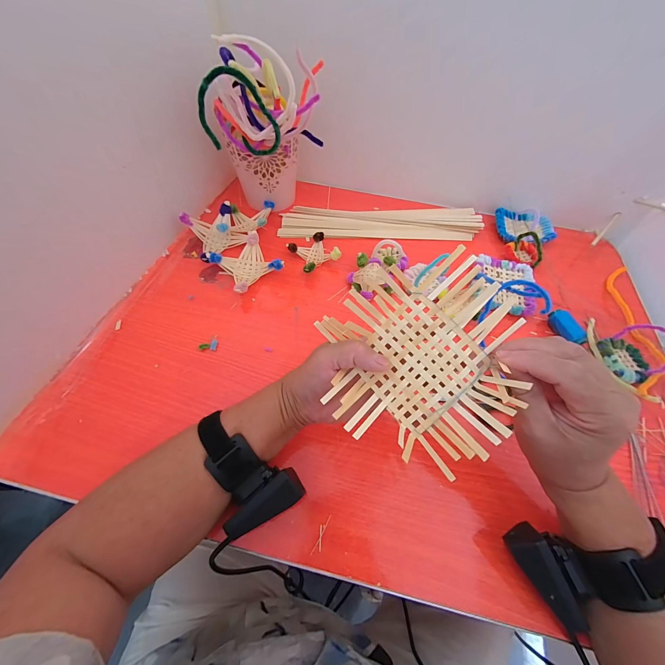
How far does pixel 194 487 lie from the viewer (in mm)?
228

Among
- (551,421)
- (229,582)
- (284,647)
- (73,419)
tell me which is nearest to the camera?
(551,421)

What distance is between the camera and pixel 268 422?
0.252 m

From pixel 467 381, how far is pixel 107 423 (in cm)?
37.5

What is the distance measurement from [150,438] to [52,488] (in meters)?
0.095

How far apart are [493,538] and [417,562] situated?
80 millimetres

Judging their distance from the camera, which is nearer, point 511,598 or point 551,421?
point 551,421

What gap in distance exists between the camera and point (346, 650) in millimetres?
271

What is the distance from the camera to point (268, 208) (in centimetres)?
49.6

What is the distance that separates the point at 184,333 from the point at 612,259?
714 mm

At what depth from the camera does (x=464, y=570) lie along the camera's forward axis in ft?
0.868

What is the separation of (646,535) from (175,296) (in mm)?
546

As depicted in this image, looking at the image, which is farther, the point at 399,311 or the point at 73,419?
the point at 73,419

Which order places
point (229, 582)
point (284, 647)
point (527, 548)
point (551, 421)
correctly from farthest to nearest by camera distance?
point (229, 582) → point (284, 647) → point (527, 548) → point (551, 421)

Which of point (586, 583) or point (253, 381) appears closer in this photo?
point (586, 583)

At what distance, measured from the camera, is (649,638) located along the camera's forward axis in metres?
0.197

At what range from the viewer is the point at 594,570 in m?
0.217

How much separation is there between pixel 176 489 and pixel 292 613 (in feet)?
0.917

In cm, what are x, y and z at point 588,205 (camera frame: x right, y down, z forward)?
(47.7, -23.6, 52.6)

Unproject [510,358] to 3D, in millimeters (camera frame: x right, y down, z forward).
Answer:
(132, 19, 210)

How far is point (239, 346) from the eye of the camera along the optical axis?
376mm

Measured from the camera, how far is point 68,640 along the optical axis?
0.155 m

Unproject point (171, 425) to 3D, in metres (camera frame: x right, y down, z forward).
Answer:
(-0.182, 0.105, 0.319)
